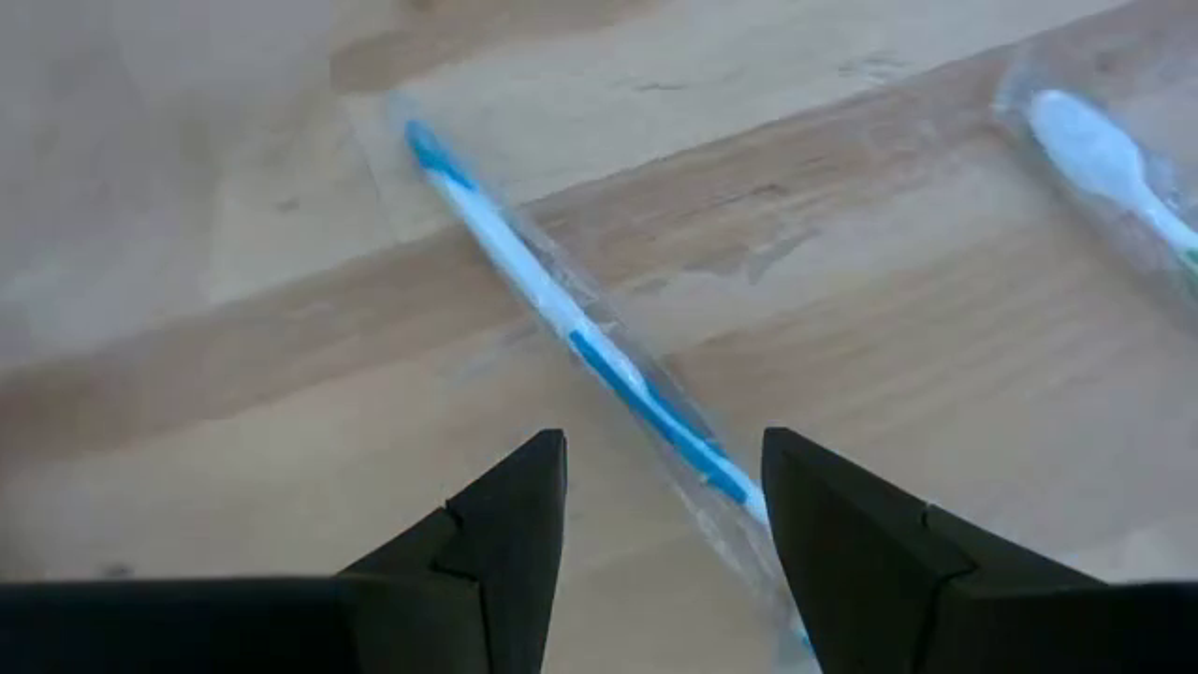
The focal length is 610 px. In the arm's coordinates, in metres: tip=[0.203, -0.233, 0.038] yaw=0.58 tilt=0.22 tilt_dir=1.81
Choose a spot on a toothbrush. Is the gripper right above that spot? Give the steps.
Toothbrush: pixel (1092, 150)
Where the gripper would land: (633, 397)
Error right in the image ≈ 0.117 m
Error up in the image ≈ 0.061 m
Image right, in the arm's axes = (cos(yaw), sin(yaw)) = (cos(0.58), sin(0.58)) = (0.836, 0.548)
Image up, in the arm's axes = (-sin(yaw), cos(yaw)) = (-0.548, 0.836)
Move = error right · image right + error up · image up = 0.117 · (0.836, 0.548) + 0.061 · (-0.548, 0.836) = (0.064, 0.115) m
Target = tip + move = (0.203, -0.233) + (0.064, 0.115) = (0.267, -0.118) m
Length of the move = √(0.064² + 0.115²) = 0.132 m
Lined up (within 0.02 m)? 0.132 ≥ 0.02, so no
